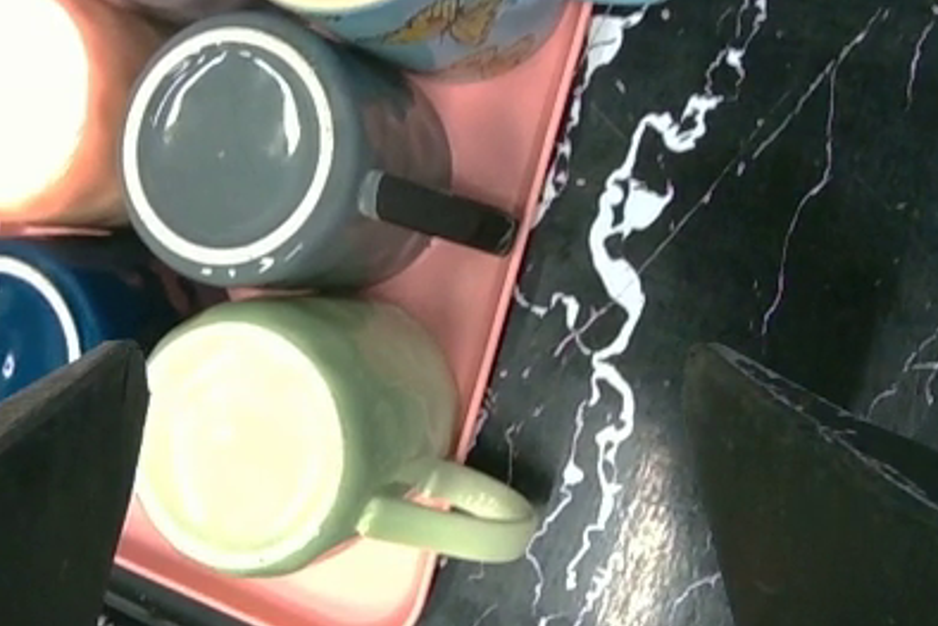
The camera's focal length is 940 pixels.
Prompt: Toward the navy mug seen at (17, 308), does the pink tray seen at (346, 608) need to move up or down in the image?
Response: up

Prompt: If the robot picked up the navy mug seen at (17, 308), which way would it have to carry it in the image to reach the light green mug seen at (298, 429), down or up?
Response: down

Prompt: Going by the photo, to move the navy mug seen at (17, 308) to where the light green mug seen at (298, 429) is, would you go right or left?
Response: right

Prompt: For the navy mug seen at (17, 308), the stationary target, which direction must the pink tray seen at (346, 608) be moved horizontally in the image?
Response: left

Prompt: Would going 55 mm forward take the gripper's fingertips beyond the pink tray seen at (346, 608)? (yes/no)
Response: Yes.

